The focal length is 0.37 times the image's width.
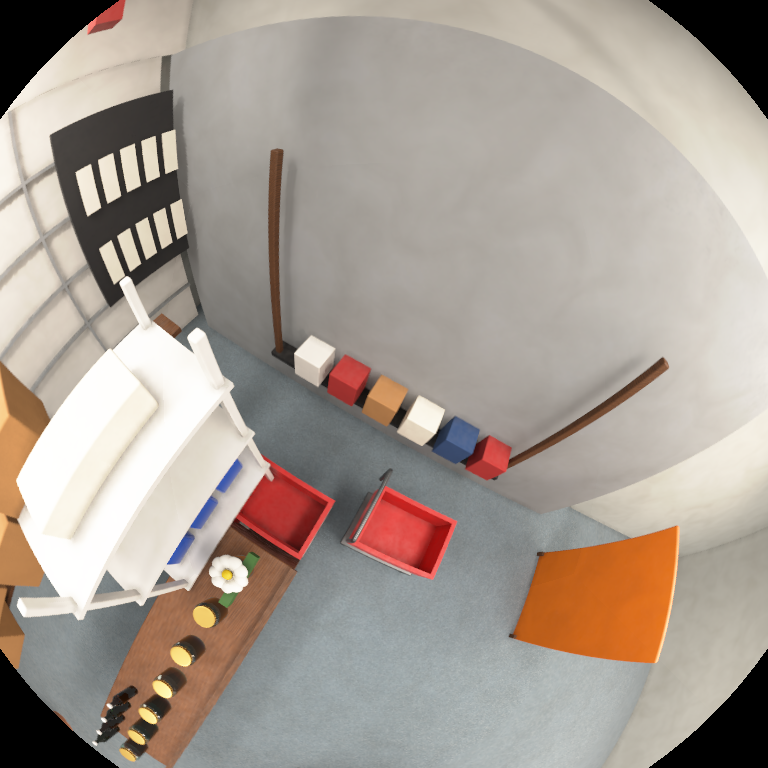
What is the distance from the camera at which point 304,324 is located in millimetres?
1951

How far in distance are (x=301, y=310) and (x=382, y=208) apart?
992 mm

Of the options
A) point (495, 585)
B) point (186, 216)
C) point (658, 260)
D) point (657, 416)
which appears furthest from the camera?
point (495, 585)

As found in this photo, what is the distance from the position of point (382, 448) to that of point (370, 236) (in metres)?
1.86

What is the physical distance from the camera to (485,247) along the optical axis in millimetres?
1020

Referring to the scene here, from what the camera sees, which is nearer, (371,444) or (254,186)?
(254,186)

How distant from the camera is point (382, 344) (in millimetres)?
1748

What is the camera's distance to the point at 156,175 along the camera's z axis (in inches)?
39.75

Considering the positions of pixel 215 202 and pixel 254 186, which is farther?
pixel 215 202

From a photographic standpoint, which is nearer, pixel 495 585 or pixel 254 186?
pixel 254 186

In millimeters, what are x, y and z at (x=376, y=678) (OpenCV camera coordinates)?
(-62, 2416, 1392)

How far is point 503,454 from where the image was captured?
6.121 ft

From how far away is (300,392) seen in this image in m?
2.64

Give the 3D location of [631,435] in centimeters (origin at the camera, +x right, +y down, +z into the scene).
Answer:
(155.7, 32.4, 126.3)

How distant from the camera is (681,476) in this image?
1448 mm

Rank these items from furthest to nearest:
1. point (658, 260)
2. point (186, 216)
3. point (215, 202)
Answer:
point (186, 216)
point (215, 202)
point (658, 260)

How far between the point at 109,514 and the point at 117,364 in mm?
426

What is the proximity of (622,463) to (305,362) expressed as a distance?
2421 mm

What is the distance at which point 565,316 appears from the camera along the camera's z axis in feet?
3.45

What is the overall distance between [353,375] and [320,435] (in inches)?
33.19

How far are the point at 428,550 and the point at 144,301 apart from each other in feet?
10.87

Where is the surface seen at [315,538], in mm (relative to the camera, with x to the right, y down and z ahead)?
(-552, 1244, 1984)

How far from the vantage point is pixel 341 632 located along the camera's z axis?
62.73 inches
